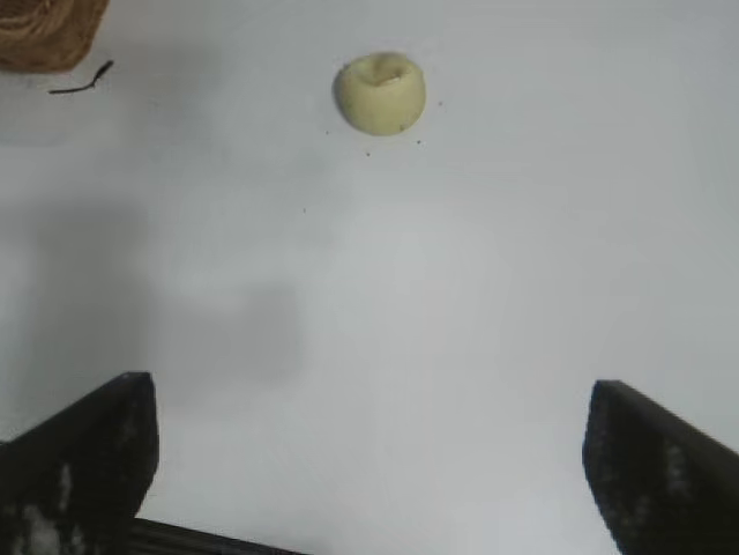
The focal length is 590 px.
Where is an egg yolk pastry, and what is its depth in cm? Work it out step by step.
Pixel: (380, 94)
Endpoints: (379, 52), (379, 135)
Size in the image = 135 - 52 = 83 px
Physical size: about 6.0 cm
Depth = focal length * physical size / size in the image = 590 * 6.0 / 83 = 42.7 cm
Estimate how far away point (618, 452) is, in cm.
10.9
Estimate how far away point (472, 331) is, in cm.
38.2
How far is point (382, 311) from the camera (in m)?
0.39
